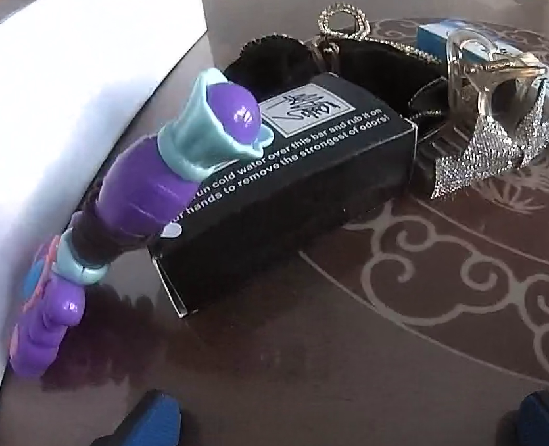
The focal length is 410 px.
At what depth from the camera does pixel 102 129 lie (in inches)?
8.19

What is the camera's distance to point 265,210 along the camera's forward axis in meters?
0.14

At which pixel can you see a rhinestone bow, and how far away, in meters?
(488, 146), 0.154 meters

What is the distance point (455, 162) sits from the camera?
0.15 meters

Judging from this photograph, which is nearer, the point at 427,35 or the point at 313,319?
the point at 313,319

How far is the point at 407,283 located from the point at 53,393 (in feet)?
0.46

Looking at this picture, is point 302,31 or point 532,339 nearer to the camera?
point 532,339

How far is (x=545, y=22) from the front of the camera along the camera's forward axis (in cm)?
33.4

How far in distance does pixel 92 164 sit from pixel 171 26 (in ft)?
0.45

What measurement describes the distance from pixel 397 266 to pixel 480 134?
0.07 m

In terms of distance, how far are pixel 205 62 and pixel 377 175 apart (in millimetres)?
201

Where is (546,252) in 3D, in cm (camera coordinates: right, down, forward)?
(10.9, 0.9, 13.9)

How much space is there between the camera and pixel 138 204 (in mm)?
103

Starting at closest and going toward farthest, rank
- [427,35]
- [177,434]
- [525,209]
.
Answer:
[177,434]
[525,209]
[427,35]

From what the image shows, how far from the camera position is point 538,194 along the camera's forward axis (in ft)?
0.53

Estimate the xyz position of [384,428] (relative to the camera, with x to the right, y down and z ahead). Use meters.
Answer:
(0.031, 0.061, 0.107)

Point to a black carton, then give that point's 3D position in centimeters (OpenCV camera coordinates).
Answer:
(290, 166), at (0.5, -1.9, 13.8)

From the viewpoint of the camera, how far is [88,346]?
5.60 inches

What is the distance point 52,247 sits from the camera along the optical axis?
0.13 m
